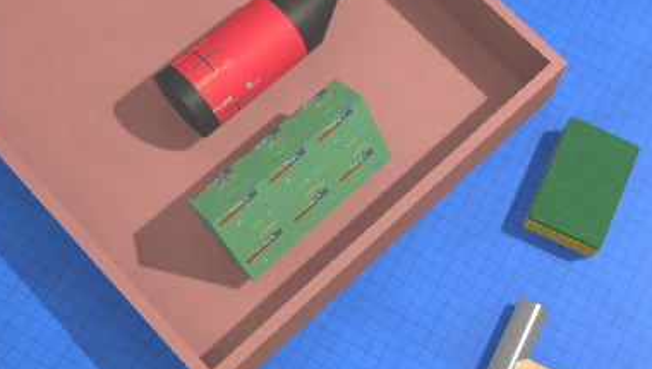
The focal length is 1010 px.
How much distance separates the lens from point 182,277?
87.3 centimetres

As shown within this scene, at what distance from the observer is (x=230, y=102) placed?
2.853ft

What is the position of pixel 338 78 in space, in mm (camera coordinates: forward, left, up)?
(929, -12, 98)

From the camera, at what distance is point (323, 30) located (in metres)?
0.90

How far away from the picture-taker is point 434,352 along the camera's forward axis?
851 mm

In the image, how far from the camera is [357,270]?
85.0 cm

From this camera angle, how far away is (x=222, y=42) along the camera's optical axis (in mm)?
867

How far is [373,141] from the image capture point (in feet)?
2.82

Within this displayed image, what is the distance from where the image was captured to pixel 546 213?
0.85m

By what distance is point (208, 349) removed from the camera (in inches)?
33.60
